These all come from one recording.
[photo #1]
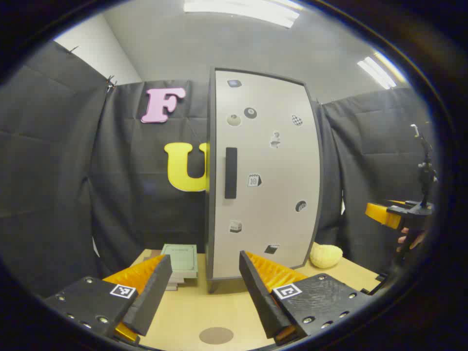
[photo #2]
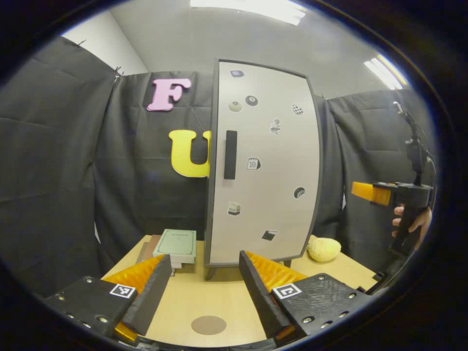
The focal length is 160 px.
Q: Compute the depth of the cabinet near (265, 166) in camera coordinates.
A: 47.4 centimetres
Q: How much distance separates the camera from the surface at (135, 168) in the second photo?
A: 80.3 centimetres
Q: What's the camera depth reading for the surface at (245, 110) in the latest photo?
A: 45.4 centimetres
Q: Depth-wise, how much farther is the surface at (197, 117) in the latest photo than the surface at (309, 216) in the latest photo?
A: 39.9 centimetres
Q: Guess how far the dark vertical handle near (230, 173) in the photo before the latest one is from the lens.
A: 42.0 centimetres
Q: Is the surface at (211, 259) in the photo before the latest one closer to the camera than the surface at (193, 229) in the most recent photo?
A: yes
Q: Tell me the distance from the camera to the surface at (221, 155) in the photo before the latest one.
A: 42.8 centimetres
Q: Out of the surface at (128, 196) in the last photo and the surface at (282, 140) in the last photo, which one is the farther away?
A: the surface at (128, 196) in the last photo
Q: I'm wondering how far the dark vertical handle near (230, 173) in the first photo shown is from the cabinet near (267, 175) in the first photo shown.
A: 11.7 centimetres
